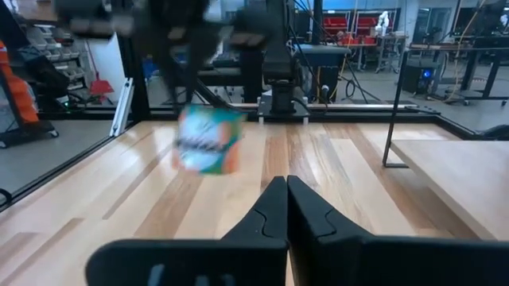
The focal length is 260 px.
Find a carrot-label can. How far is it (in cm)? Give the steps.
Pixel: (209, 135)
Edges: (203, 173), (212, 108)
Span in pixels = √((212 - 203)² + (173 - 108)²) = 66 px
True span ≈ 6.0 cm
Distance = focal length · true span / span in pixels = 260 · 6.0 / 66 = 23.6 cm
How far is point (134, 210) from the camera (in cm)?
31.8
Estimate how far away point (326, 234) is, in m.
0.061
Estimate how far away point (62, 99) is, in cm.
66.5
